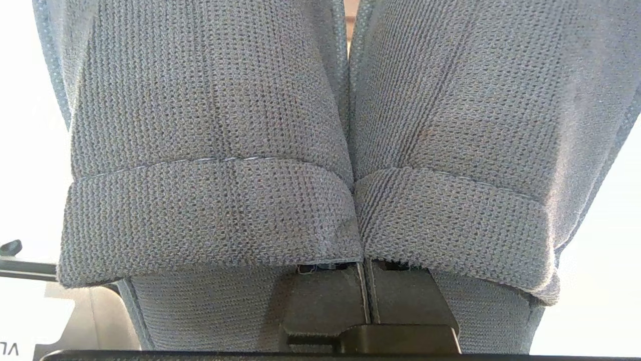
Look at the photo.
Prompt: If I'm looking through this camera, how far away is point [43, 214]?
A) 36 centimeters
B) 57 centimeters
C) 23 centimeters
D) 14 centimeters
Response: B) 57 centimeters

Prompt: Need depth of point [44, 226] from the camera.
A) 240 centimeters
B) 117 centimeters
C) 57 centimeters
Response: C) 57 centimeters

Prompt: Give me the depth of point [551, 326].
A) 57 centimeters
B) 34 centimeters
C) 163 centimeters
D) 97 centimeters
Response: A) 57 centimeters

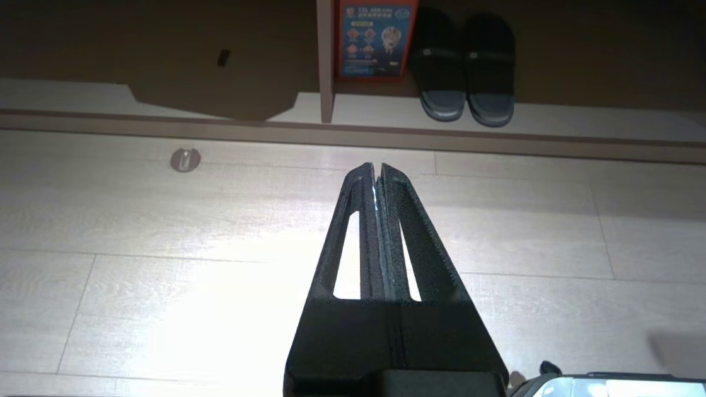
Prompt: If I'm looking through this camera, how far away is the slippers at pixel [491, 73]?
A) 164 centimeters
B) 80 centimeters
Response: B) 80 centimeters

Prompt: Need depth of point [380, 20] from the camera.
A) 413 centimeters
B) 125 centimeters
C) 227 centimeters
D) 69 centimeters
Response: D) 69 centimeters

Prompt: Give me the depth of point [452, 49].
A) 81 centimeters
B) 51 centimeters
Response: A) 81 centimeters

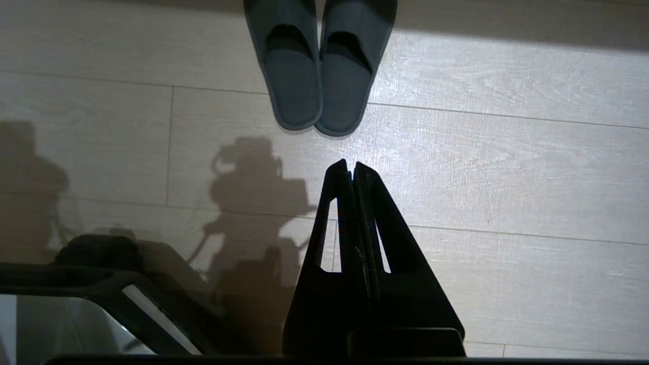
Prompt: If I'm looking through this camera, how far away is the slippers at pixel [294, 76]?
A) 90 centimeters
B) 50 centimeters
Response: B) 50 centimeters

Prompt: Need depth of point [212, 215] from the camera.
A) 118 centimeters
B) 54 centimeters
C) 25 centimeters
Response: B) 54 centimeters

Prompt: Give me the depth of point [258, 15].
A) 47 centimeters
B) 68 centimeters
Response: A) 47 centimeters

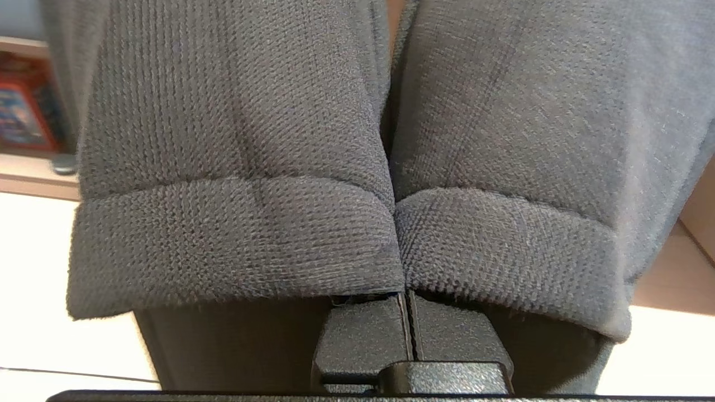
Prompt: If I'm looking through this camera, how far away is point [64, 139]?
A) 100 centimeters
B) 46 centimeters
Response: A) 100 centimeters

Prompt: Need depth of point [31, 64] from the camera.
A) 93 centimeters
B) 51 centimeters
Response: A) 93 centimeters

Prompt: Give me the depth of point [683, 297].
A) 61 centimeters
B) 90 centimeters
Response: B) 90 centimeters

